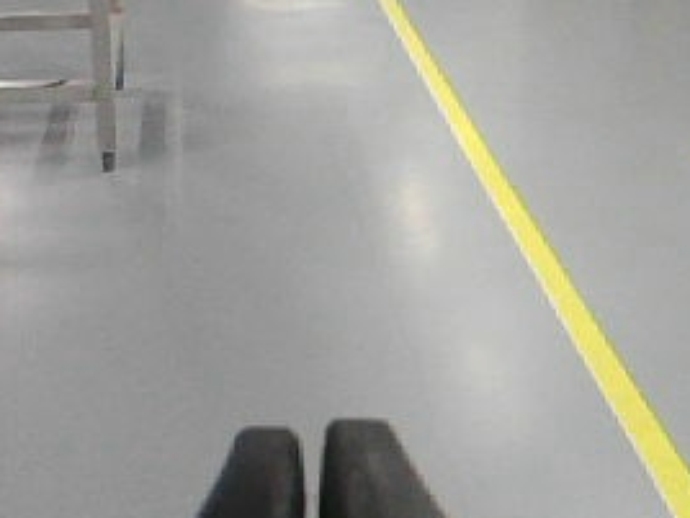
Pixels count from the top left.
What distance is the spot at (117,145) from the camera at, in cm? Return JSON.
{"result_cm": 283.4}
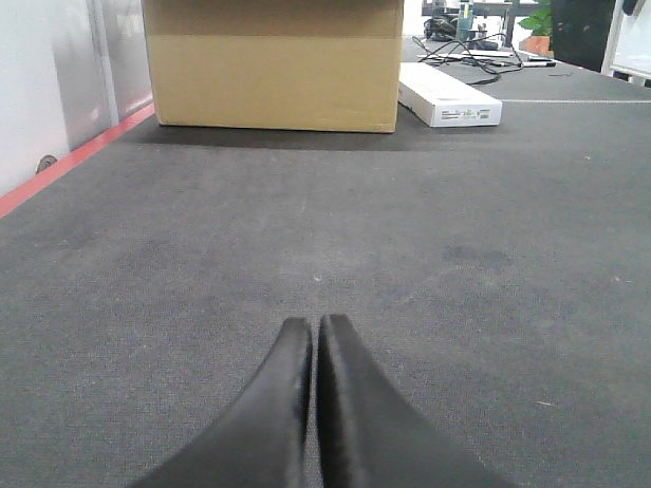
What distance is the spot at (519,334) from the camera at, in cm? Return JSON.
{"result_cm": 41.3}
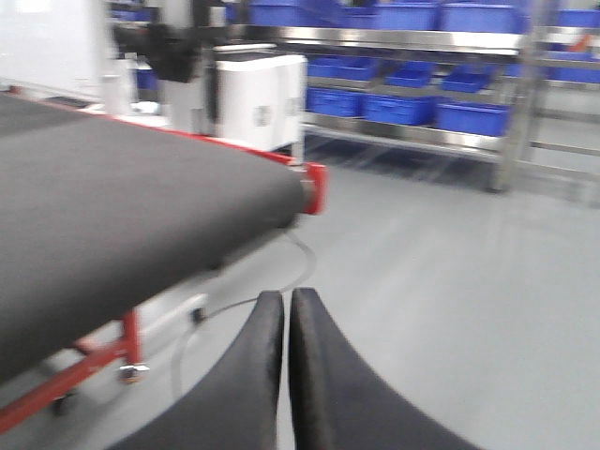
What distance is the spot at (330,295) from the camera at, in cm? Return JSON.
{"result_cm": 183.4}
